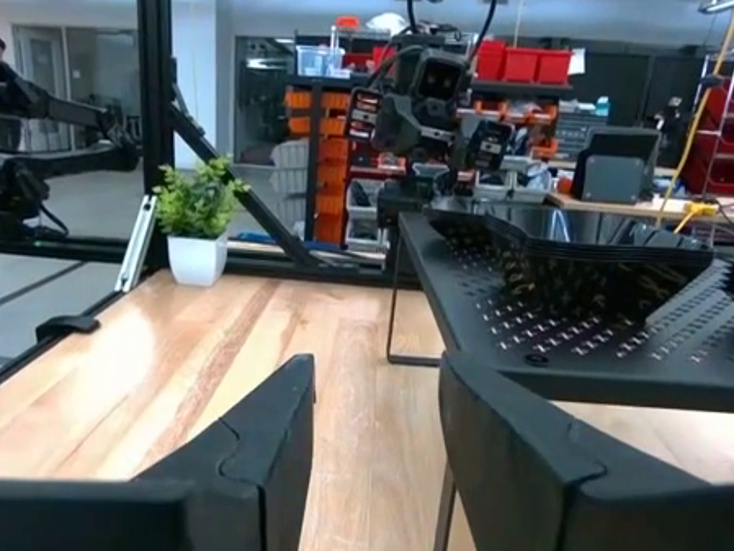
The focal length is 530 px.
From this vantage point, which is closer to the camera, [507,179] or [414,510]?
[414,510]

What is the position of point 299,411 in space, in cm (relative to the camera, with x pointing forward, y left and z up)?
(7.8, 1.0, -2.0)

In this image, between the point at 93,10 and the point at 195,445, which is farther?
the point at 93,10

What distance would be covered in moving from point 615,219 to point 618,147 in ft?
7.019

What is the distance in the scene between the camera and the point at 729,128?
3813 millimetres

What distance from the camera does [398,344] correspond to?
22.69 inches

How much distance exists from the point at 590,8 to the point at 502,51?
265.4 cm

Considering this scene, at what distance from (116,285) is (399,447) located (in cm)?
44.6

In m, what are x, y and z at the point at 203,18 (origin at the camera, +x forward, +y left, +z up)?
(4.054, 1.284, 2.008)

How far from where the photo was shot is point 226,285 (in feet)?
2.306

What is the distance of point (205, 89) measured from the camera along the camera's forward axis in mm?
4176

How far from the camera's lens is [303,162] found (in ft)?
8.946

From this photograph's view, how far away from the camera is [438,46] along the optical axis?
1.960ft

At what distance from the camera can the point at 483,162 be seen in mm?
605

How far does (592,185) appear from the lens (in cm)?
223.2

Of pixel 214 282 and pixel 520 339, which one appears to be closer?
pixel 520 339

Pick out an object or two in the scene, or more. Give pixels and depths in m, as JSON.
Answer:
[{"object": "small green plant", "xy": [196, 215], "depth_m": 0.664}]

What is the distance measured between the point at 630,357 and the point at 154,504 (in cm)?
22.7
